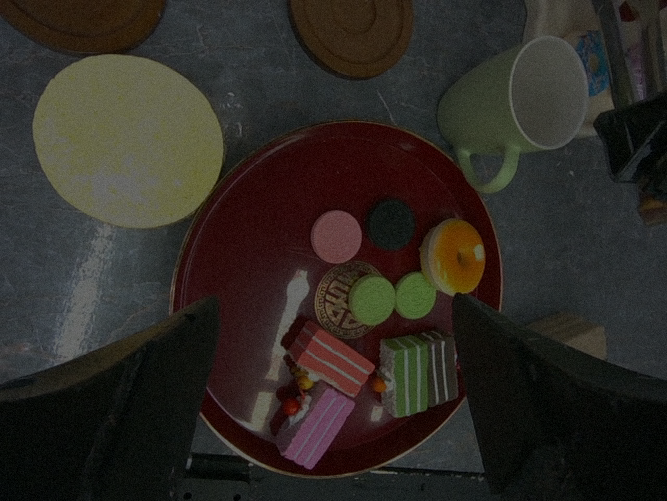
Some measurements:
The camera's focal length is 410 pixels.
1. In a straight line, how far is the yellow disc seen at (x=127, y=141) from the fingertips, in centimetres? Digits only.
18.6
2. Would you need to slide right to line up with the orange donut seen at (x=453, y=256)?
Yep
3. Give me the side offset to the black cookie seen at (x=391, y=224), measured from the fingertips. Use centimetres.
4.8 right
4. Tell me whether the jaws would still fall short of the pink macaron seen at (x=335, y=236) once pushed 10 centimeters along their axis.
Yep
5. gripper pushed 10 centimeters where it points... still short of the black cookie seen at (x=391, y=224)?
Yep
